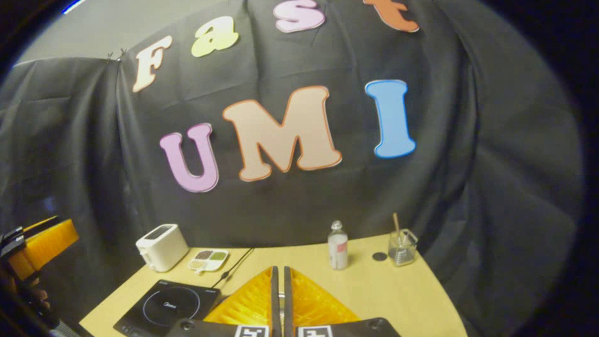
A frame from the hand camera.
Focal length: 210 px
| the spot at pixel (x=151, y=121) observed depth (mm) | 735 |
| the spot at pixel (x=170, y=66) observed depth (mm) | 680 |
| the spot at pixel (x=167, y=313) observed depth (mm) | 322 |
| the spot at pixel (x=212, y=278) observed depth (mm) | 583 |
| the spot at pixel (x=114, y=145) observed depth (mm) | 768 |
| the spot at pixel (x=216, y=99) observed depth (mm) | 697 |
